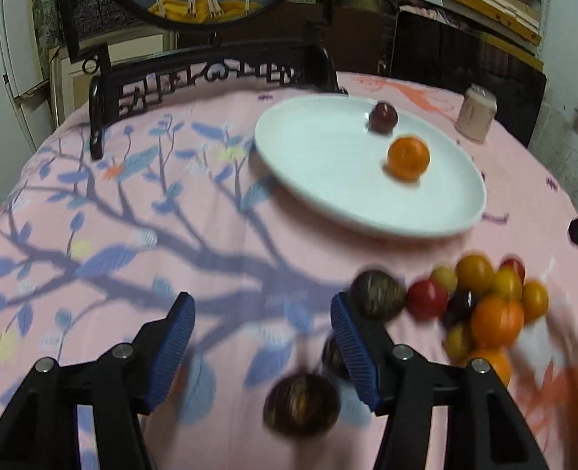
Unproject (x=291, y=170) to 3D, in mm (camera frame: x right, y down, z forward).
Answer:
(3, -61, 265)

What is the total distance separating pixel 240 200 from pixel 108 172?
16.4 centimetres

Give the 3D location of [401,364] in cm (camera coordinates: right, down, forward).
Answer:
(3.4, 3.8, 7.2)

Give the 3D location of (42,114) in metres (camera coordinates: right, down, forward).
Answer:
(-1.156, -0.571, 0.861)

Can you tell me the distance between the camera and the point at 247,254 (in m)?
0.205

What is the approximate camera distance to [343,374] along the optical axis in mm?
147

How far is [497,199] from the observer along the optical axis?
11.53 inches

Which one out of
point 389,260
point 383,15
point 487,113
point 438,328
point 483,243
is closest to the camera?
point 438,328

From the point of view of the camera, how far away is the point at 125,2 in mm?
211

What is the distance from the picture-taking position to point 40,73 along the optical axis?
74.8 cm

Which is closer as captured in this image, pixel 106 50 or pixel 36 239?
pixel 36 239

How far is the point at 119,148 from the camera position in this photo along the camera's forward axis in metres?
0.295

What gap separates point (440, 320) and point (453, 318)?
1.3 centimetres

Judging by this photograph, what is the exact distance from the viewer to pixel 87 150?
0.292m

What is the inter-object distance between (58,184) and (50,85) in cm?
114.5

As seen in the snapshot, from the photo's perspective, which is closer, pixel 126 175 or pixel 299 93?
pixel 126 175

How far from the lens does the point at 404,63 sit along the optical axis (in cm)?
92.2

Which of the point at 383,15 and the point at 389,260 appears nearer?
the point at 389,260

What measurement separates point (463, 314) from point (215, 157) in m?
0.270

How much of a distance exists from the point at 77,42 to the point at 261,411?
432 mm

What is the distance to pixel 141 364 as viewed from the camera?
0.068 meters

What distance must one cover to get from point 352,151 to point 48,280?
13.18 inches

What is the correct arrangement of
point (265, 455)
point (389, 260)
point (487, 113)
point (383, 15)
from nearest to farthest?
point (265, 455), point (389, 260), point (487, 113), point (383, 15)
